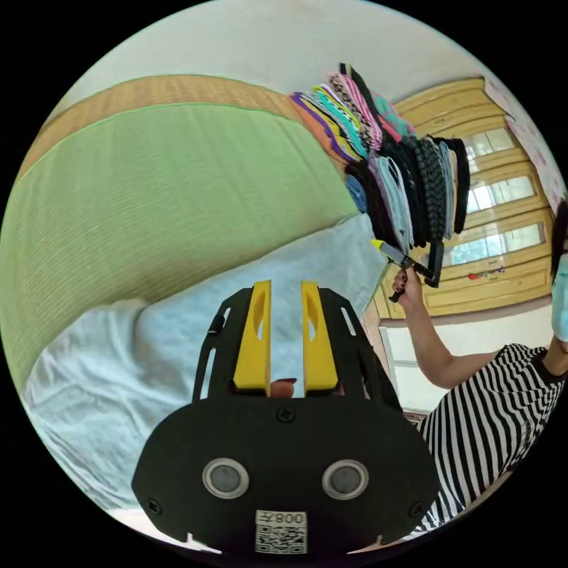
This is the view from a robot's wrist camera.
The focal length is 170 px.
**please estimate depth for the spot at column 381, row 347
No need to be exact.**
1441 mm.

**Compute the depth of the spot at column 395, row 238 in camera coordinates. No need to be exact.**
440 mm.

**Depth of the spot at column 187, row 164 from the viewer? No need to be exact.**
175 mm.

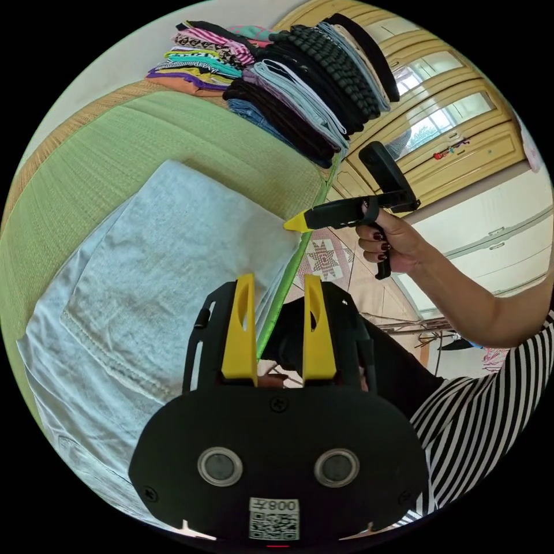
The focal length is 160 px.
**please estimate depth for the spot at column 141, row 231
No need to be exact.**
127 mm.

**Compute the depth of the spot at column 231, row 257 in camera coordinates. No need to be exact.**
168 mm.

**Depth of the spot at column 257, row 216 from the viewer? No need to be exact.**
180 mm.

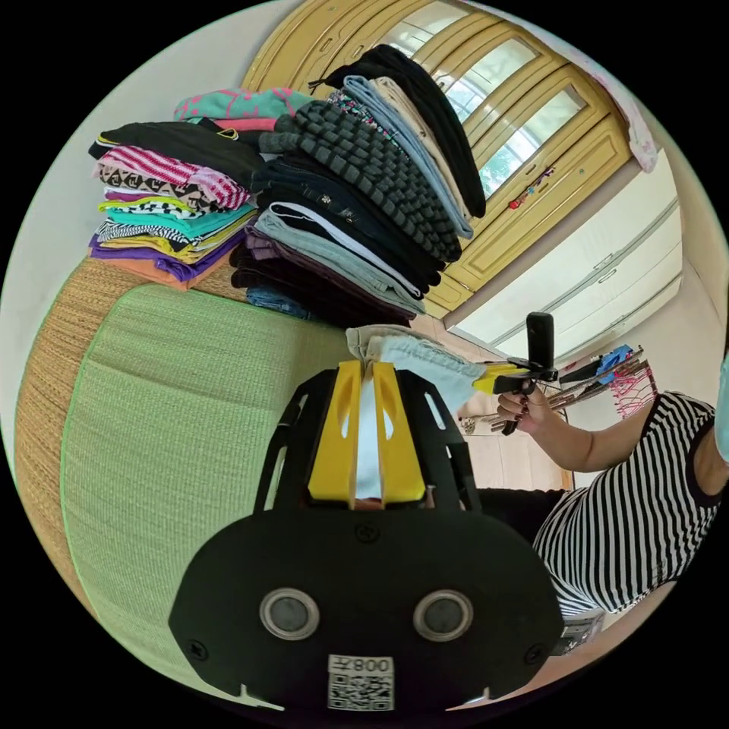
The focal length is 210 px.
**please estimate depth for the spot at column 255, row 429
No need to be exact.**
254 mm.

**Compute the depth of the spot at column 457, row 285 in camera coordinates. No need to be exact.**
1144 mm.

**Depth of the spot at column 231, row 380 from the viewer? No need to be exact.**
262 mm.

